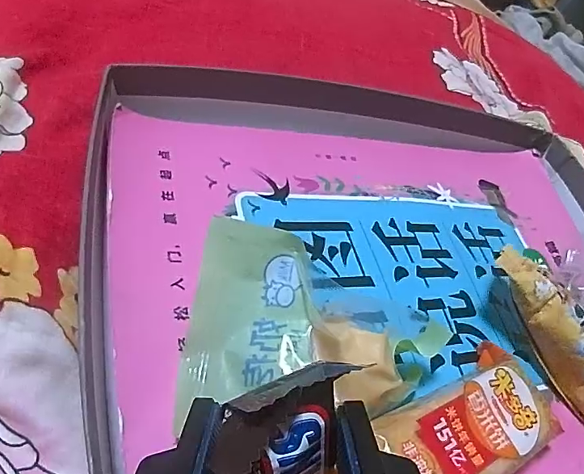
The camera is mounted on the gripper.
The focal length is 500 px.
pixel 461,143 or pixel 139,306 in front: pixel 139,306
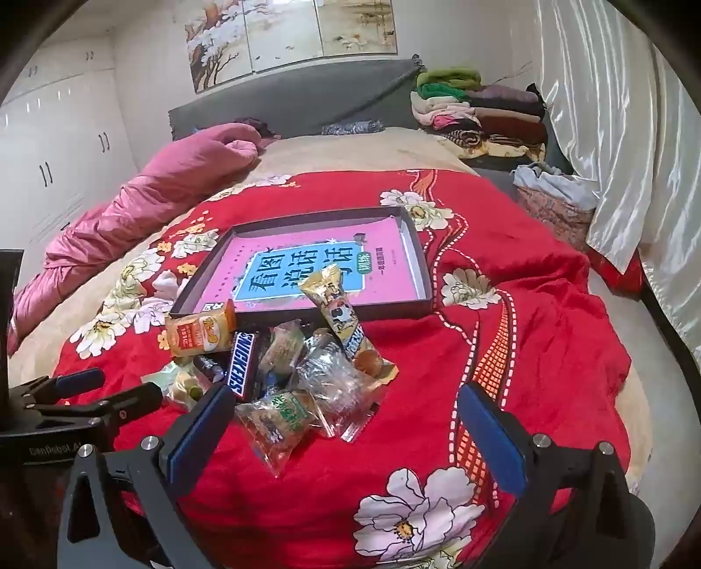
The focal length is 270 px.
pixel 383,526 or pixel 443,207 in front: pixel 383,526
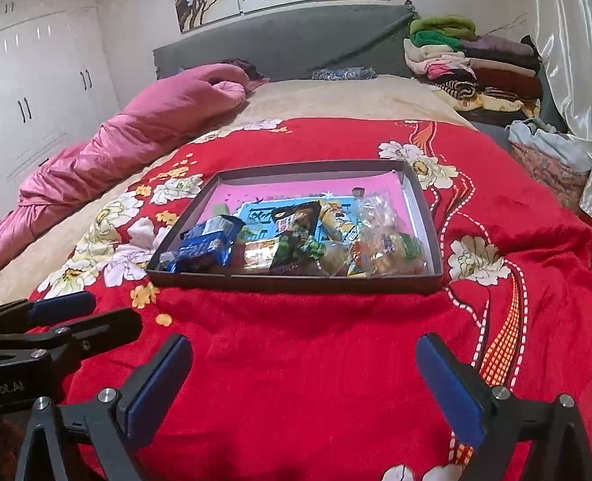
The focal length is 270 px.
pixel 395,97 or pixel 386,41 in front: pixel 395,97
